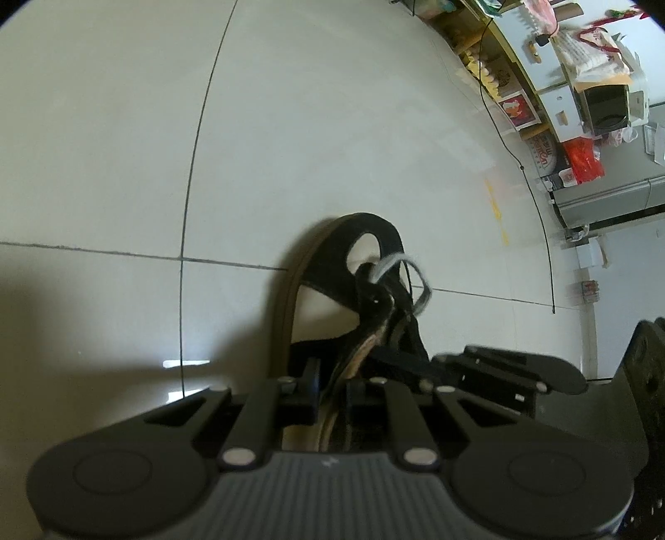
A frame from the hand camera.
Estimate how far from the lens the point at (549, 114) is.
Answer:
Roughly 100.9 centimetres.
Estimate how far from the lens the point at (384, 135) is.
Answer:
Roughly 34.8 centimetres.
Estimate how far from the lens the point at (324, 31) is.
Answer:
Roughly 32.3 centimetres.
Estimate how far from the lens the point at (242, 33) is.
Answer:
Roughly 23.1 centimetres.
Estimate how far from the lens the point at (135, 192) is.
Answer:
Roughly 15.9 centimetres.
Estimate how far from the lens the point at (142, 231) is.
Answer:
Roughly 16.0 centimetres.
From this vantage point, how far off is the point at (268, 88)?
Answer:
Roughly 24.1 centimetres.
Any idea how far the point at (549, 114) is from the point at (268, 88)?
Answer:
Roughly 148.5 centimetres.
